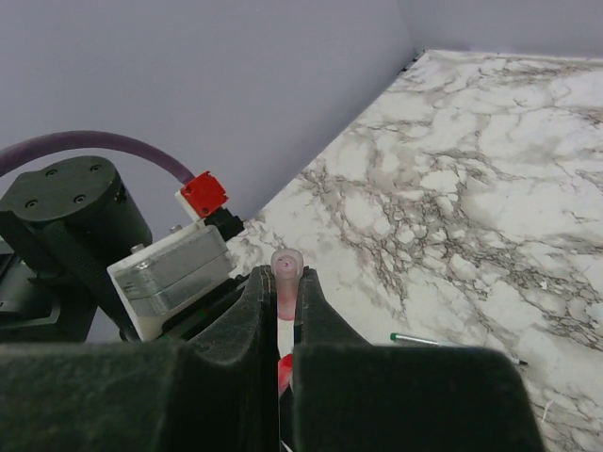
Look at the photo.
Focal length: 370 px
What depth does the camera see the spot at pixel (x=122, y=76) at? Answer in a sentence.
Along the camera's viewing axis, the spot at pixel (x=122, y=76) is 55 centimetres out.
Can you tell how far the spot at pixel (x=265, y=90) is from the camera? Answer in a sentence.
The estimated depth of the spot at pixel (x=265, y=90) from the camera is 67 centimetres.
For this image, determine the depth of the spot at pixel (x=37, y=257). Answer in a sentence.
The picture puts the spot at pixel (x=37, y=257) at a depth of 22 centimetres.
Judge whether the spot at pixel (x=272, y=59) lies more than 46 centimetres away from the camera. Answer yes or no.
yes
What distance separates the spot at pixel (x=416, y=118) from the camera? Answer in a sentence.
The spot at pixel (x=416, y=118) sits 63 centimetres from the camera.
